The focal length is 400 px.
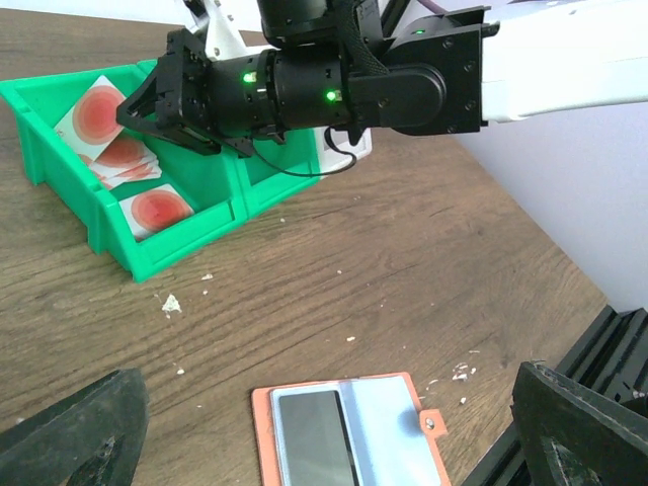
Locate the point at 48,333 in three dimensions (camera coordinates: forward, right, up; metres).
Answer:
(0.283, -0.202, -0.063)

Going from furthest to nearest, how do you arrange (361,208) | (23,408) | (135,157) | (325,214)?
(361,208) > (325,214) > (135,157) > (23,408)

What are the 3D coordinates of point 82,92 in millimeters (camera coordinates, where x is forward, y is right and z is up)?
(344, -216, 135)

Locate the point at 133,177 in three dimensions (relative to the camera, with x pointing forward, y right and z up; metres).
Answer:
(0.376, -0.186, 0.066)

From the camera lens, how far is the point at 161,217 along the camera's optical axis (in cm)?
37.6

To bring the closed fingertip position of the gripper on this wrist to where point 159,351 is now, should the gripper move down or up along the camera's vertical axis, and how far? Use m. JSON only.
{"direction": "down", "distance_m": 0.047}

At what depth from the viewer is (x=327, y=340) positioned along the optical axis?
0.375 m

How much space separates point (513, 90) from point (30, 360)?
0.353 meters

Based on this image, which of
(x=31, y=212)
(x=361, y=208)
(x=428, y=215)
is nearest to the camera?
(x=31, y=212)

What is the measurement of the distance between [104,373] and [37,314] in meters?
0.067

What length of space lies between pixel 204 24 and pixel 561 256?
62.7cm

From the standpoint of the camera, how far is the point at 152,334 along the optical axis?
313 mm

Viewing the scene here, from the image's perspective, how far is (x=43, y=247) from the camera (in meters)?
0.319

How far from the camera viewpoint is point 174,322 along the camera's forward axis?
0.326 metres

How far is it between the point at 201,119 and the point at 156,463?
0.239m

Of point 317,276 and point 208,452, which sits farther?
point 317,276

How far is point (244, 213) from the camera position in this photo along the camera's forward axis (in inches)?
14.88

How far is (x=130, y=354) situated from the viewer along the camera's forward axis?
29.7 cm

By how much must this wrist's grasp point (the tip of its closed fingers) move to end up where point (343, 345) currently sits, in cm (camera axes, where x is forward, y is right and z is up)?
(28.4, 1.4, -6.0)

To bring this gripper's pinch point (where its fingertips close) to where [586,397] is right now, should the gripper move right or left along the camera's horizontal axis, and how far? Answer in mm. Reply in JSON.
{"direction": "right", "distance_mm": 47}

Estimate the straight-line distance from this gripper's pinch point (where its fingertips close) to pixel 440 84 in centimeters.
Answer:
18.8

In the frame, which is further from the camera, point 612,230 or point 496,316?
point 612,230

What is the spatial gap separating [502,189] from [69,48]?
0.688 meters

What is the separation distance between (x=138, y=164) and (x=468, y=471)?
422 mm

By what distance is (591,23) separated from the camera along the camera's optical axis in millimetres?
197

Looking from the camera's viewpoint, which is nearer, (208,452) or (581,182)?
(208,452)

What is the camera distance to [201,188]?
1.286 ft
